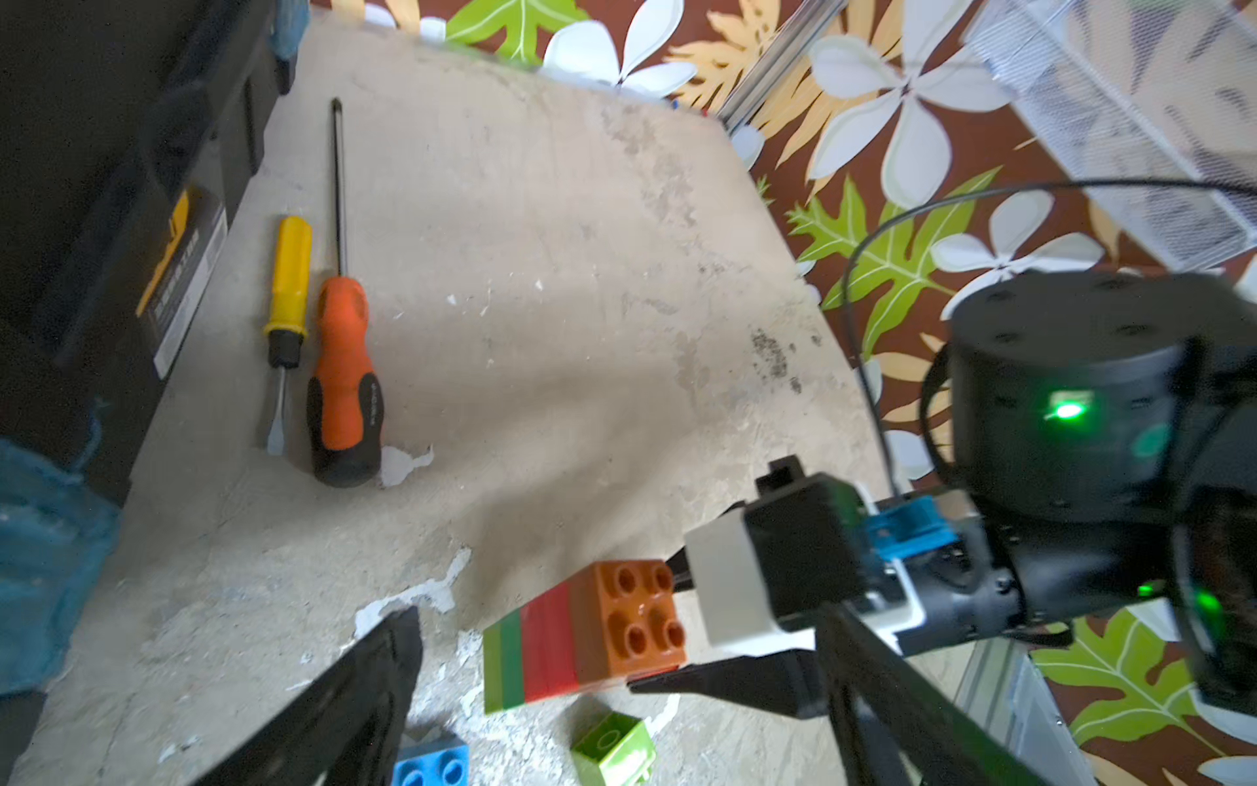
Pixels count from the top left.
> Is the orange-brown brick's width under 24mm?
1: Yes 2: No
2
